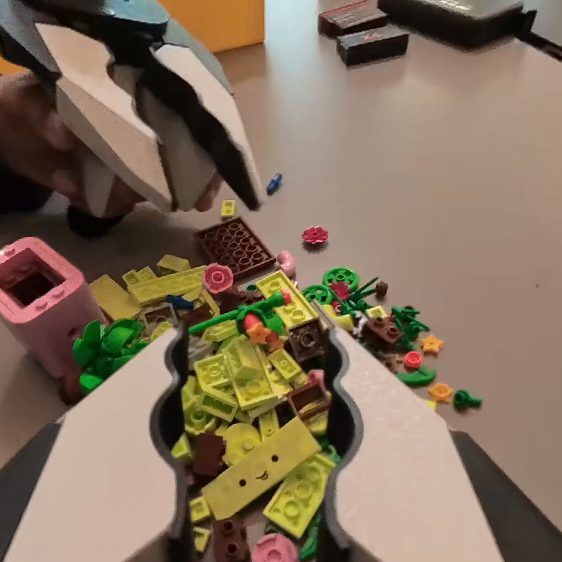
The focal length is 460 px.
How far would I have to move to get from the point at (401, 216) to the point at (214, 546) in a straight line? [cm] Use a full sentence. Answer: Taking depth into account, the point at (401, 216) and the point at (214, 546) are 21.7 centimeters apart.
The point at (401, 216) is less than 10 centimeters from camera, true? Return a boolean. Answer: False
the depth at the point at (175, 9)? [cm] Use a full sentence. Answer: From where the picture was taken, the point at (175, 9) is about 46.7 centimeters away.
